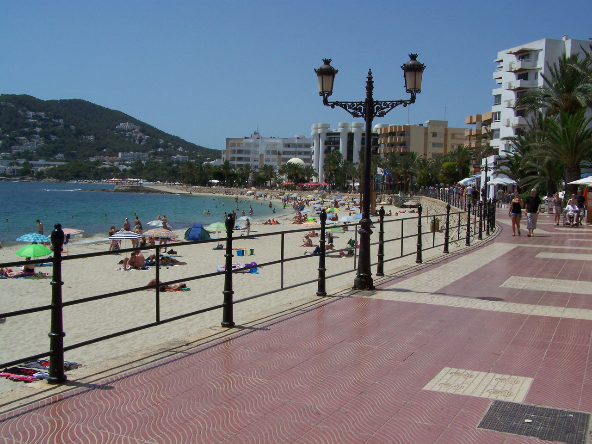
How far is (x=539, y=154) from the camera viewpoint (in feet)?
104

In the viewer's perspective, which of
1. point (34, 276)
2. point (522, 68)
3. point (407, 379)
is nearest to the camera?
point (407, 379)

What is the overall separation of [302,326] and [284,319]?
0.43 metres

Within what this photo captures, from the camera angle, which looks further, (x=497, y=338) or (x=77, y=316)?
(x=77, y=316)

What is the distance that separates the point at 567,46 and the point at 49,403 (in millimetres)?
63857

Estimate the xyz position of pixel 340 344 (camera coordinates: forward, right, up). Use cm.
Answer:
(591, 50, -136)

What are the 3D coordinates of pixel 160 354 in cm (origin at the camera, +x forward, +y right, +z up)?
(549, -140, -137)

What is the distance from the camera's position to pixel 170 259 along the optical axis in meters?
22.2

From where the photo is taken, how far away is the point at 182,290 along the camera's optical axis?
50.3 feet

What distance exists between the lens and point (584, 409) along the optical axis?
418 cm

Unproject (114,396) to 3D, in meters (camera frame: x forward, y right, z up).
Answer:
(4.35, -1.49, -1.43)

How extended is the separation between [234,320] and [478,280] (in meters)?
5.21

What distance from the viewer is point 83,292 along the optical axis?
1594 centimetres

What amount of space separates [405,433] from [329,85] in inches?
260

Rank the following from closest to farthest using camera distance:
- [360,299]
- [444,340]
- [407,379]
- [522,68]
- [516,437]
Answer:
[516,437]
[407,379]
[444,340]
[360,299]
[522,68]

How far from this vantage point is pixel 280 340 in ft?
19.7

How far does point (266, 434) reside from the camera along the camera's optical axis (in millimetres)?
3732

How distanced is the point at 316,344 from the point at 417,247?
7117 mm

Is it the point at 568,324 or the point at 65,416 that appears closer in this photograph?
the point at 65,416

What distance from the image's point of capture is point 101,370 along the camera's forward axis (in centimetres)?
496

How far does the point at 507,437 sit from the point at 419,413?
0.66 metres

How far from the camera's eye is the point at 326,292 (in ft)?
29.1

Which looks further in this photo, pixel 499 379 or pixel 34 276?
pixel 34 276
